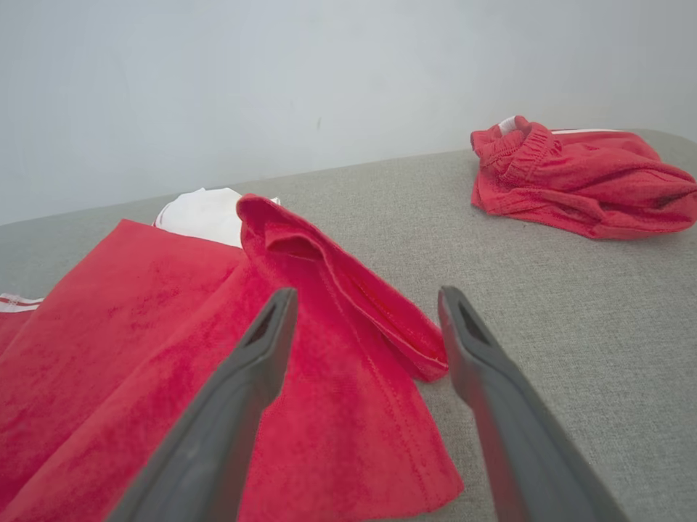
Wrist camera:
### How far is the spot at column 617, row 272 from me, looking through this camera, in millimetres? Leave out the unit.
205

### The spot at column 333, row 328 vs the spot at column 215, row 70: is the first one farther from the camera? True or false?
false

### What is the distance between the camera and the spot at column 88, row 365, in millimetres? Leave out the unit.
212

### What depth does the camera see the spot at column 608, row 19 at, in millimetres? Leave out the unit.
404

### For my depth test, please say which of the spot at column 330, row 355 and the spot at column 302, row 161 is the farther object.
spot at column 302, row 161

### Quick check: how far is the spot at column 608, row 19 from the spot at column 333, row 328, in millimetres? Leave out the unit.
520

